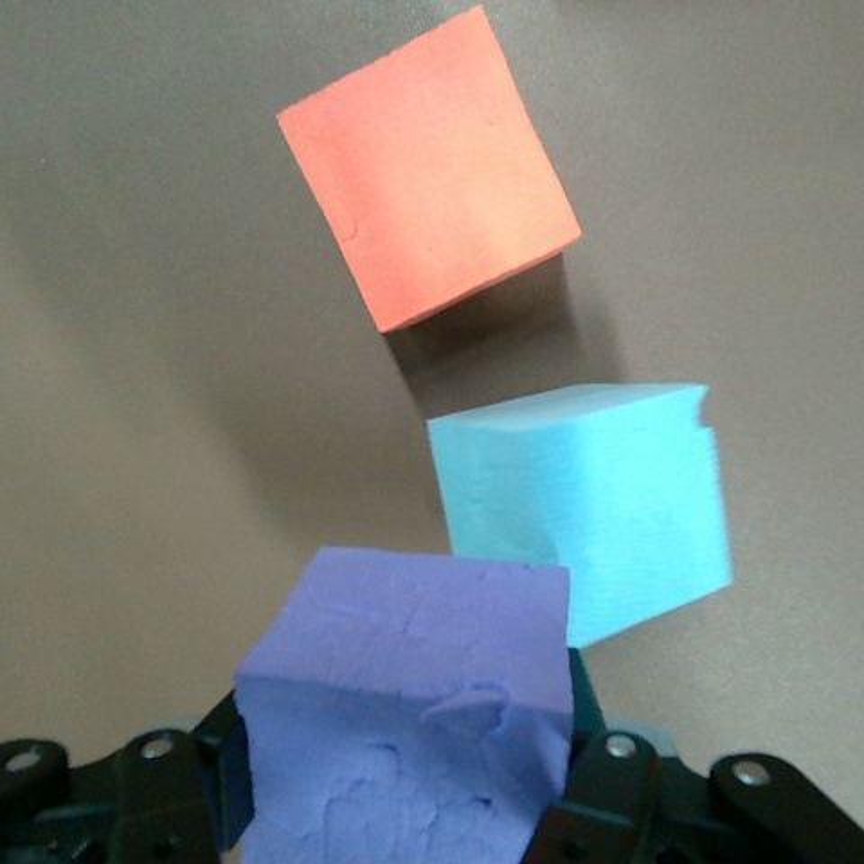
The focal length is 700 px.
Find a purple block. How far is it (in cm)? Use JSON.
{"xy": [407, 692], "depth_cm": 12.3}
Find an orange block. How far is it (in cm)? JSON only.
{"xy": [418, 152], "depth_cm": 17.6}
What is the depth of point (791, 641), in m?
0.256
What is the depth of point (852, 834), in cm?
9.3
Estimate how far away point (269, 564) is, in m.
0.260
